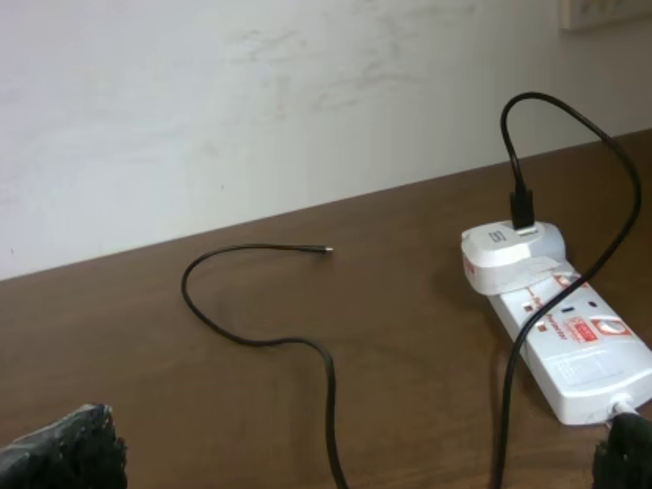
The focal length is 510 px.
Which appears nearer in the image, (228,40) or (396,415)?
(396,415)

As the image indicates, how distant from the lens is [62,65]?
54.2 centimetres

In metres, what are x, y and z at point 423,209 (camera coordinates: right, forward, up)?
(0.108, 0.557, 0.038)

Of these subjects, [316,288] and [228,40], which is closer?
[316,288]

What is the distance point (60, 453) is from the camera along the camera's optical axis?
0.080 meters

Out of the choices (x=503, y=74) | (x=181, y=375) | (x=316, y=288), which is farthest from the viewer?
(x=503, y=74)

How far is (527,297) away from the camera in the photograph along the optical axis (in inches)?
13.49

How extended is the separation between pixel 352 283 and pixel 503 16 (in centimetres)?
34.2

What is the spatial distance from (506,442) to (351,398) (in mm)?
104

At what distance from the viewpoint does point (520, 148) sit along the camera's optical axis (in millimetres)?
616

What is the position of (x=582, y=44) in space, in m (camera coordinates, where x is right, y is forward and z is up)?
(0.294, 0.561, 0.229)

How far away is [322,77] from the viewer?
56.3 cm

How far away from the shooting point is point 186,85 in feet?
1.833

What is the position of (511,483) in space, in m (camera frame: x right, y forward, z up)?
(0.097, 0.257, -0.125)

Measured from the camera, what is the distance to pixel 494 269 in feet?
1.143

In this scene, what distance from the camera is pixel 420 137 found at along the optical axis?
602 millimetres

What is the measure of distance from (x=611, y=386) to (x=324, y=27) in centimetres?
43.9

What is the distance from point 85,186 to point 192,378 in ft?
1.039

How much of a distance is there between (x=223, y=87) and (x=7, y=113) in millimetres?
228

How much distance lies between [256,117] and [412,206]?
0.201 metres

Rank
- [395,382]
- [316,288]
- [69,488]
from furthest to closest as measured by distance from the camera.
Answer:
[316,288]
[395,382]
[69,488]

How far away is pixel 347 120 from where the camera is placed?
58.6cm

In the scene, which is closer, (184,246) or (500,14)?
(500,14)
